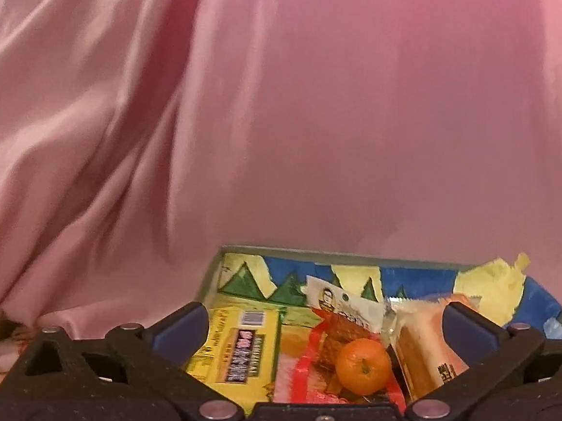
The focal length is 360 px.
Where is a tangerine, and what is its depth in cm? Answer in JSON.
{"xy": [363, 366], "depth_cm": 20.9}
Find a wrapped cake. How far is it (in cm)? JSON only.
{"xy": [423, 349], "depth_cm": 21.0}
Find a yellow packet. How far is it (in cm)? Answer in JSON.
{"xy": [236, 357], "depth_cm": 19.4}
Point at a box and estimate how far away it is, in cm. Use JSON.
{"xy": [272, 253], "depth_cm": 37.4}
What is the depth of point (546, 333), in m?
0.301
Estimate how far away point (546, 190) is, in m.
0.448
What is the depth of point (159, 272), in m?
0.346
